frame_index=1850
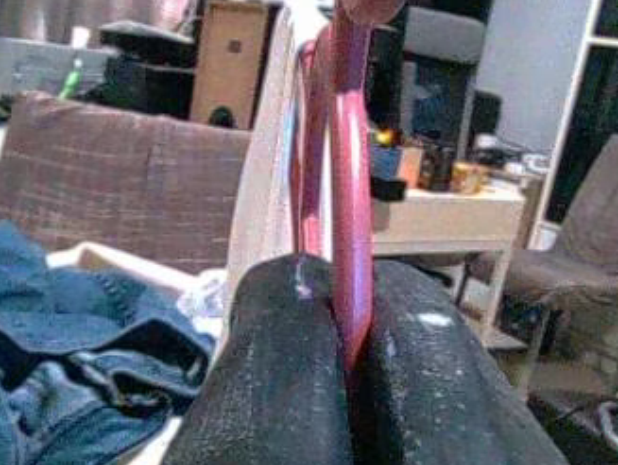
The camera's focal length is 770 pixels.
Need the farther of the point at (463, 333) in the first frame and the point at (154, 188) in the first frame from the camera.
point at (154, 188) in the first frame
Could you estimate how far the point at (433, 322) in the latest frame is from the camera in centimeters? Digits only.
7.4
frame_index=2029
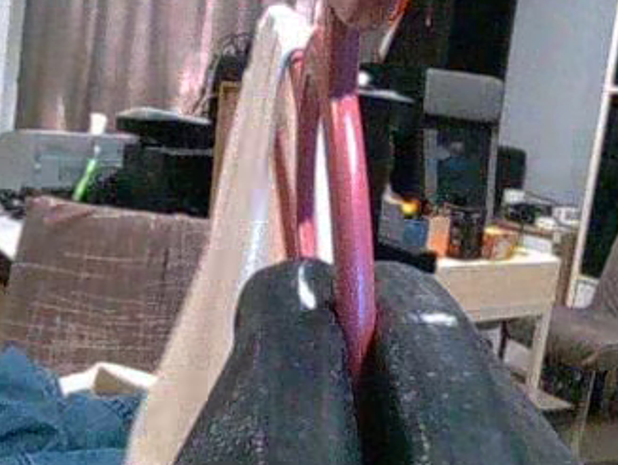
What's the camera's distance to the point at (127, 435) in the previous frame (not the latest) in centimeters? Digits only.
48.3
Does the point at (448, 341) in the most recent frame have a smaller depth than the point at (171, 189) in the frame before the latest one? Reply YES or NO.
YES
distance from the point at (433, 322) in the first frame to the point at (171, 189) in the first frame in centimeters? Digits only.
86.8
